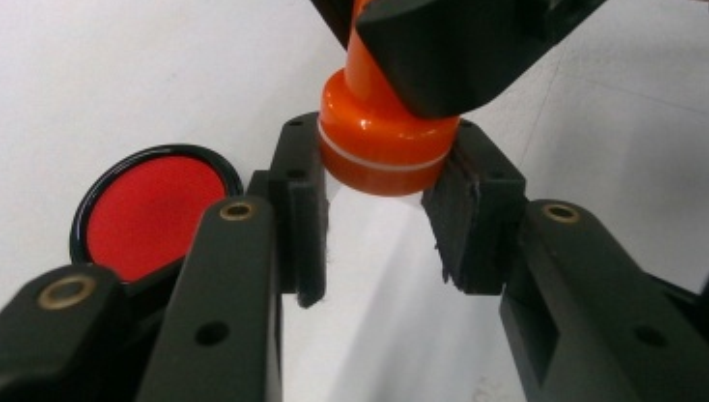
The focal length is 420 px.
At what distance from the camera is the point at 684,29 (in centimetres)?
21.7

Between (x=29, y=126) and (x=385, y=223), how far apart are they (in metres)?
0.188

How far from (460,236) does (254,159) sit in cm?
12.6

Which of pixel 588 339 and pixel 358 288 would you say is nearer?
pixel 588 339

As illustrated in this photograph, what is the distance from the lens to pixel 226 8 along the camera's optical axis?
247 millimetres

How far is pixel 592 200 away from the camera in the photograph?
17.0 centimetres

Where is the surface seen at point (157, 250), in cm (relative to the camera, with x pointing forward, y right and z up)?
(15.6, -7.4, -1.8)

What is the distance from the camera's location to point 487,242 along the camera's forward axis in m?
0.083

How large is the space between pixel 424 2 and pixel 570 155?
0.520ft

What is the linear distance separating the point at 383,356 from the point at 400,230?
4.8 cm

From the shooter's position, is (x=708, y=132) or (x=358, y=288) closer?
(x=358, y=288)

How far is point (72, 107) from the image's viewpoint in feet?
0.701

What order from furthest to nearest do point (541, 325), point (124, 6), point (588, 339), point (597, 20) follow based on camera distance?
point (124, 6) > point (597, 20) > point (541, 325) > point (588, 339)

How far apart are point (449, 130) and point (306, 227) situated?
0.032 m

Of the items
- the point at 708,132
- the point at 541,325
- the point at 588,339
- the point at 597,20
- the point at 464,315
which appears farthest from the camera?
the point at 597,20

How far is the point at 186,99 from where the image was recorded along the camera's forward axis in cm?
21.1

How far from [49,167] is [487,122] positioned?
207mm

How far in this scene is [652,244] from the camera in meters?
0.159

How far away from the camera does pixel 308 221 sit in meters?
0.074

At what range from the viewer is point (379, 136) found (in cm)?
7.5

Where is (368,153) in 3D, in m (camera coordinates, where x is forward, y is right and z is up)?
(0.079, 0.002, 0.009)

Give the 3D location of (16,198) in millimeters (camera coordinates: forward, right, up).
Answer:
(187, -154, 1)

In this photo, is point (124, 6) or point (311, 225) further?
point (124, 6)
